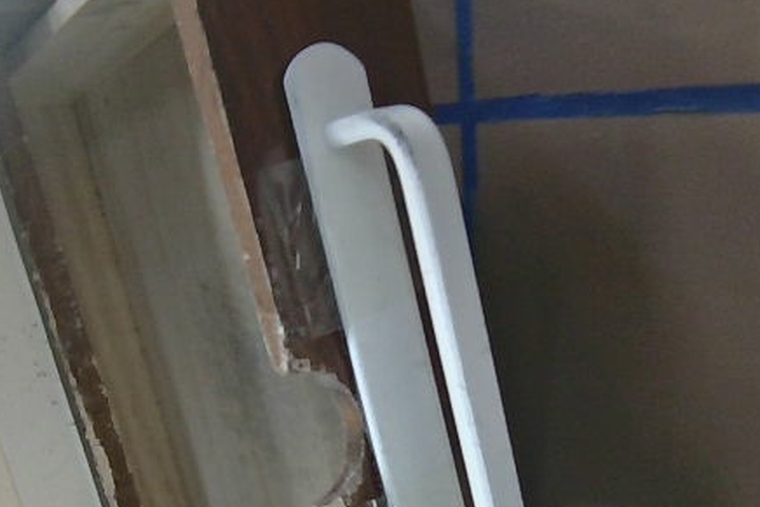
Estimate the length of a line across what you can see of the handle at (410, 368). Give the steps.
Real span: about 3.7 cm
Opposite edges: (358, 381), (488, 350)
Span in the image = sqrt((488 - 358)^2 + (381 - 350)^2) = 134 px
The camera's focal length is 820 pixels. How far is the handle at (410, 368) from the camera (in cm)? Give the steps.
Depth = focal length * real span / span in the image = 820 * 3.7 / 134 = 22.6 cm
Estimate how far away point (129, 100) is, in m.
0.327
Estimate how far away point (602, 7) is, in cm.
31.3
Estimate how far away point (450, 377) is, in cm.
21.5
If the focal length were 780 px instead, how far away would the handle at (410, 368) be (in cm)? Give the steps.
Depth = focal length * real span / span in the image = 780 * 3.7 / 134 = 21.5 cm
